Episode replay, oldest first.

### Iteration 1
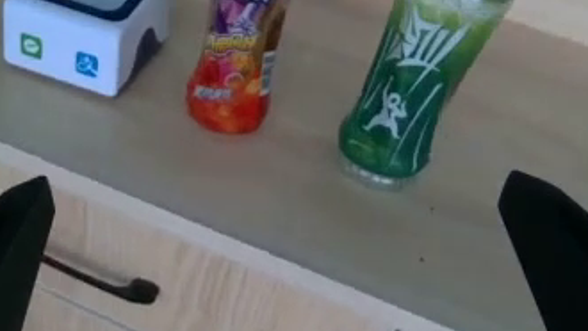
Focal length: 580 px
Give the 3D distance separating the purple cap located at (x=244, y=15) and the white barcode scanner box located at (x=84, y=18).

119 mm

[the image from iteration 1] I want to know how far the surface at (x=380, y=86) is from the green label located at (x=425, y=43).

44 mm


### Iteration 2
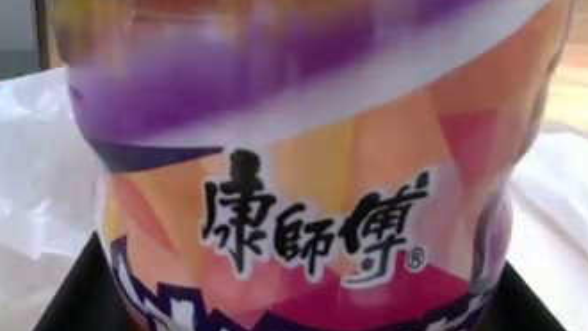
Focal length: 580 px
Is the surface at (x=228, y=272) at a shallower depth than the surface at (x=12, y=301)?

yes

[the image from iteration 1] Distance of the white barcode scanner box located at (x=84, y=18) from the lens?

407 mm

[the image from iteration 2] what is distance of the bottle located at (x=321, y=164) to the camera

61 mm

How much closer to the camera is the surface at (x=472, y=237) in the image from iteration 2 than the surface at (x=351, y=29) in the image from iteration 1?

543 mm

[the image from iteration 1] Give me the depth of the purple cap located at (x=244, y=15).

377 mm

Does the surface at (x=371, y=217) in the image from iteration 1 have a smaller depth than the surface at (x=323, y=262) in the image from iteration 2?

no

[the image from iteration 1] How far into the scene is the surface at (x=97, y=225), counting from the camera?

384 mm

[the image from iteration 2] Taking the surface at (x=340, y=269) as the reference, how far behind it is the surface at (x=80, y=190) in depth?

65 mm

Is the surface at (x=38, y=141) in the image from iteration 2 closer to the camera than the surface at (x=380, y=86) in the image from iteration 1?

yes

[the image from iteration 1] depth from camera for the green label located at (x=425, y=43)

350 mm

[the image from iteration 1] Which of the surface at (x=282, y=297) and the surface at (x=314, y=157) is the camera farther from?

the surface at (x=314, y=157)

